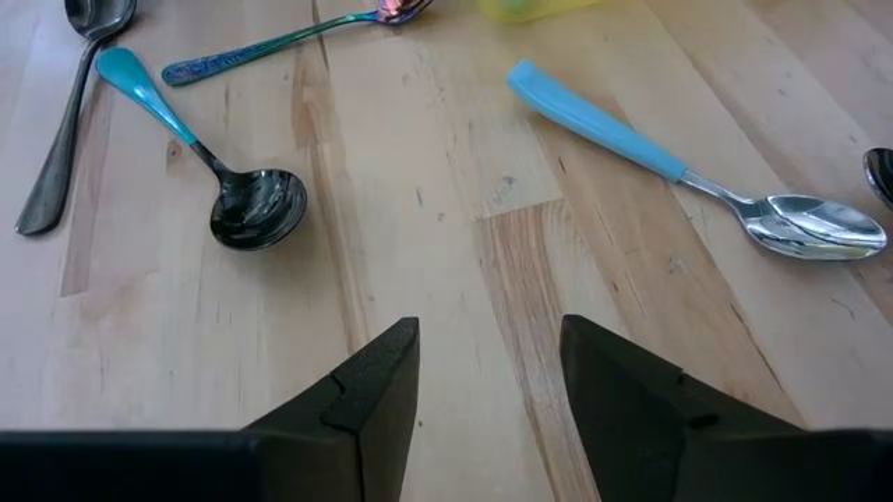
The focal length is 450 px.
The light-blue-handled spoon at pixel column 807, row 227 lies roughly 13.2 centimeters from the fingertips.
Pointing the TCP at the blue handle at pixel column 537, row 89 means moving it in the image up.
The approach-axis offset between the TCP and the blue-handled spoon at pixel column 261, row 201 is 8.4 centimeters.
Only counting the approach direction, the iridescent spoon at pixel column 200, row 67 is forward of the fingertip plane by 17.0 centimeters.
